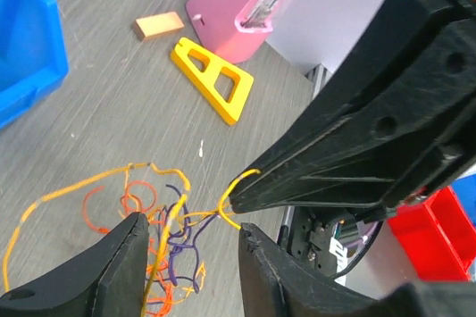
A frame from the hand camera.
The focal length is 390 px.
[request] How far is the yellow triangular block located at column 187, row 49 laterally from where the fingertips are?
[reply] Left by 0.5 inches.
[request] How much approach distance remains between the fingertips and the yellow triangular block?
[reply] 15.6 inches.
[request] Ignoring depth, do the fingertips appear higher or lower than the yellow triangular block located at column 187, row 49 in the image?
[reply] Lower.
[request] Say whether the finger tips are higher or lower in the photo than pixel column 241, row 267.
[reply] Higher.
